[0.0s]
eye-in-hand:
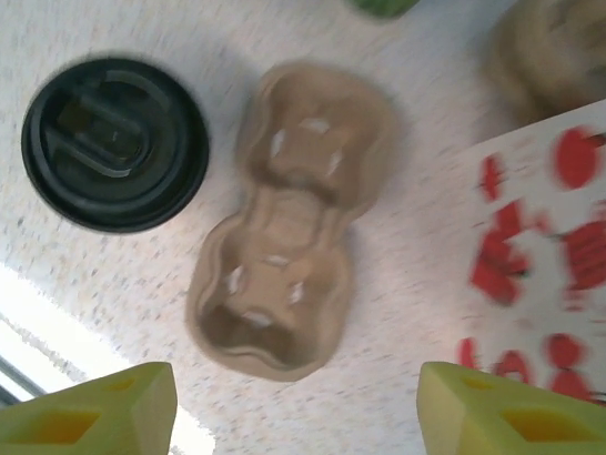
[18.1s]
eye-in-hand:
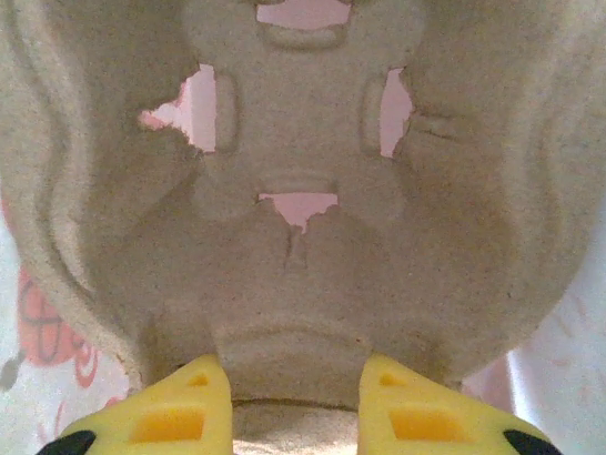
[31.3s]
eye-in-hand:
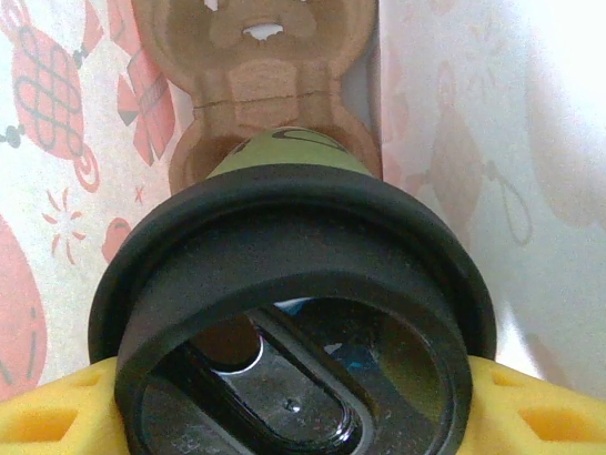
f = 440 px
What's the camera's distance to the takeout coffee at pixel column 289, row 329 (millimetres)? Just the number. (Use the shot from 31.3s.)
76
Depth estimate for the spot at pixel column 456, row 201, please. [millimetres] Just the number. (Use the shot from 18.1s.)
92
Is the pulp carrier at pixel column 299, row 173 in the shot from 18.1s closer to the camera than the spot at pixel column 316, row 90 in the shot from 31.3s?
Yes.
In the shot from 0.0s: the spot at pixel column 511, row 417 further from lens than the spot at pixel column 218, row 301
No.
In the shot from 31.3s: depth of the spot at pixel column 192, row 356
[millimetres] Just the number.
80
